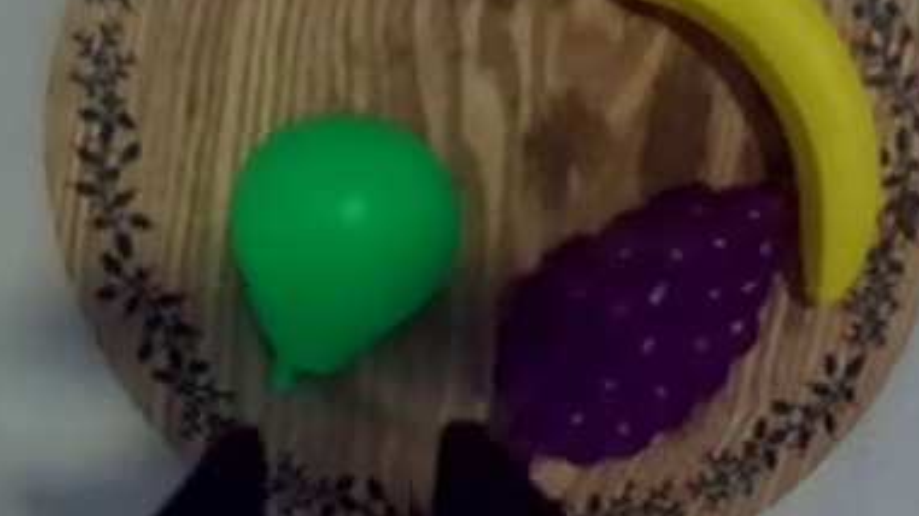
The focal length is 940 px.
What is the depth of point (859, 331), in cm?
30.6
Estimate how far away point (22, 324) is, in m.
0.340
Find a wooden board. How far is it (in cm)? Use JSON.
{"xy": [247, 39], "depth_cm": 31.6}
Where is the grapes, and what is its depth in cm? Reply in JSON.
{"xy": [650, 319], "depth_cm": 27.0}
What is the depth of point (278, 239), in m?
0.267
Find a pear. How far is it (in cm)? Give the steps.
Location: (346, 259)
Edge pixels: (239, 275), (456, 195)
Span in pixels = sqrt((456 - 239)**2 + (275 - 195)**2) = 231 px
Actual span ~ 6.9 cm
Depth = focal length * actual span / span in pixels = 940 * 6.9 / 231 = 28.1 cm
